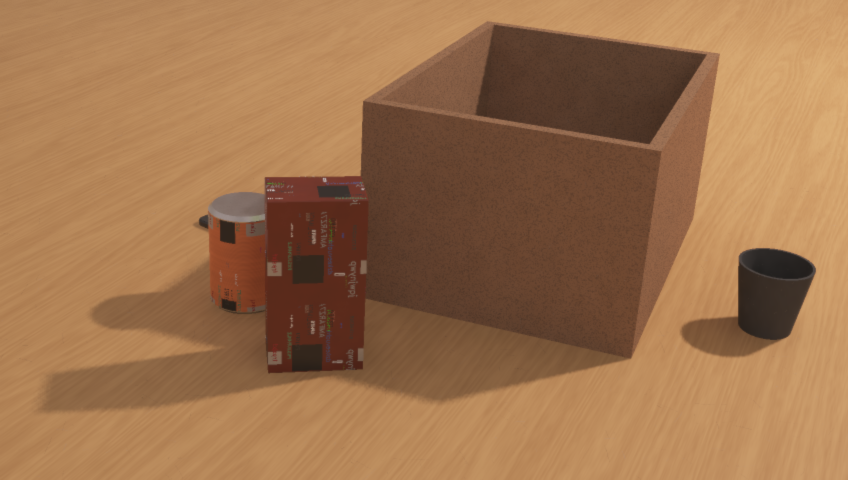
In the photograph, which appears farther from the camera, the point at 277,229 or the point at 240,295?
the point at 240,295

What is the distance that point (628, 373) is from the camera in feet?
3.630

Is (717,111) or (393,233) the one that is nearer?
(393,233)

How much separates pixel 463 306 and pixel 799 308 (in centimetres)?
34.8

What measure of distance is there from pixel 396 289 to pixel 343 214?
0.206 m

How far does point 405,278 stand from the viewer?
1.194m

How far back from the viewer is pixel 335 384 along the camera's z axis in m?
1.060

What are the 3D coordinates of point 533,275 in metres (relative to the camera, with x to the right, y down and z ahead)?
(0.110, 0.036, 1.138)

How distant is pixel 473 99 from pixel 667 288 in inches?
13.92

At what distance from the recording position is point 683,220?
136.0 centimetres

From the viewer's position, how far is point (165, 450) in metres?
0.951

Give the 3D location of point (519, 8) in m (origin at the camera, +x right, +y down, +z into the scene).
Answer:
(0.216, -0.523, 2.559)

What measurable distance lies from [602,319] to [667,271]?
20.4 cm

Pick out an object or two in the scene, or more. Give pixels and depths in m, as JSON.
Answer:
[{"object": "can", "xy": [237, 252], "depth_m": 1.142}]

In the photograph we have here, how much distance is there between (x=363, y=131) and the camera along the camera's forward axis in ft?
3.765

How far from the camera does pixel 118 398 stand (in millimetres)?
1019

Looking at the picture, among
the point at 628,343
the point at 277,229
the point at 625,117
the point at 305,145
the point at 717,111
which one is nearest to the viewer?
the point at 277,229

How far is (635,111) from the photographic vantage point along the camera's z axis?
56.58 inches
